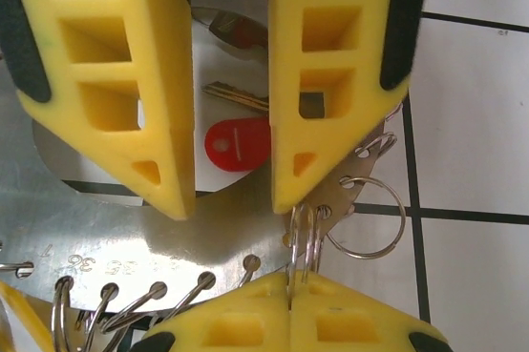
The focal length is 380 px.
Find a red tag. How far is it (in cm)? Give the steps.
Pixel: (237, 144)
Edge pixels: (235, 119), (240, 171)
Span in the image = sqrt((240 - 235)^2 + (171 - 119)^2) = 52 px
True span ≈ 2.1 cm
Distance from the camera = focal length * true span / span in the image = 380 * 2.1 / 52 = 15.3 cm
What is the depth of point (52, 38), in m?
0.060
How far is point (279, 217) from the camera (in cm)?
10.2
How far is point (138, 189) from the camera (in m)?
0.075
